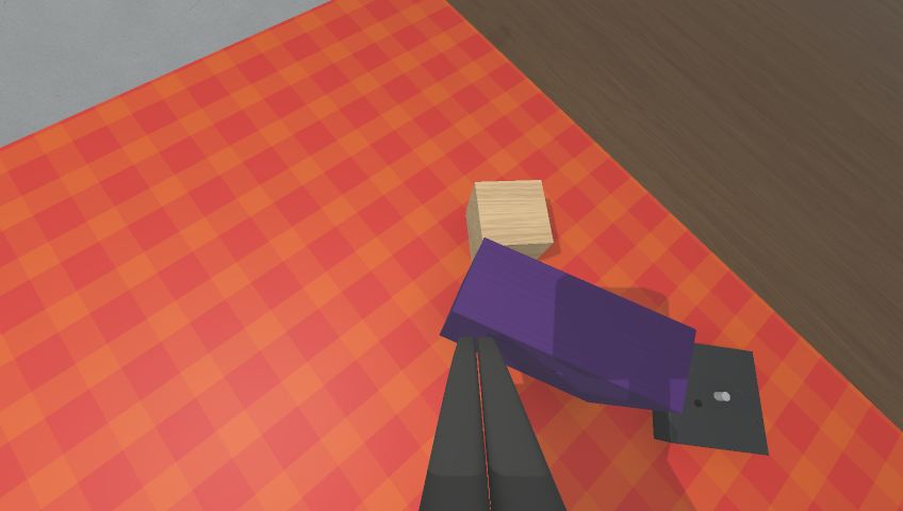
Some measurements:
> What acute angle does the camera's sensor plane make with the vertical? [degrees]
70
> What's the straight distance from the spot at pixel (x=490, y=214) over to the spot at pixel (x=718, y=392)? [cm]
18.6
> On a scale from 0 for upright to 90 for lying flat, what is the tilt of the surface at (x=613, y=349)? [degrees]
90
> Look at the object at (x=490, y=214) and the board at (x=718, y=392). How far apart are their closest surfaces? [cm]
9.9
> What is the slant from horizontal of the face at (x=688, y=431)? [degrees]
0
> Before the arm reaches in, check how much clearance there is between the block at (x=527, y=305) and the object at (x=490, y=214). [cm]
1.4
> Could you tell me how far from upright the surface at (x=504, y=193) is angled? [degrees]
90
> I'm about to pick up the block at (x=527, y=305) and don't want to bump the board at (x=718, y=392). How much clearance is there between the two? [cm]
3.4
